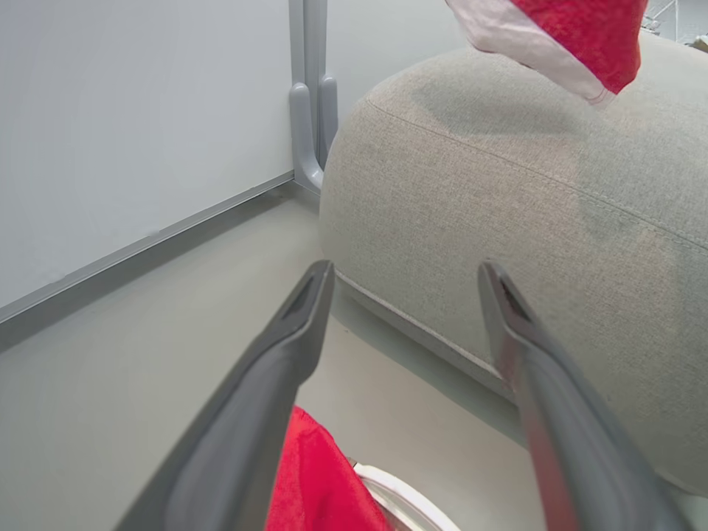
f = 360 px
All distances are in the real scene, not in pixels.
A straight line from the point at (221, 346) to the point at (88, 465) would be 185 mm long.
Of the two, the point at (88, 465) and the point at (614, 262), the farther is the point at (88, 465).
Given the point at (221, 346) and the point at (159, 66), the farther one from the lens is the point at (221, 346).
Looking through the camera, the point at (371, 146) is about 357 mm away.
The point at (439, 396) has a depth from the camera of 489 mm.
The depth of the point at (46, 353) is 501 mm.
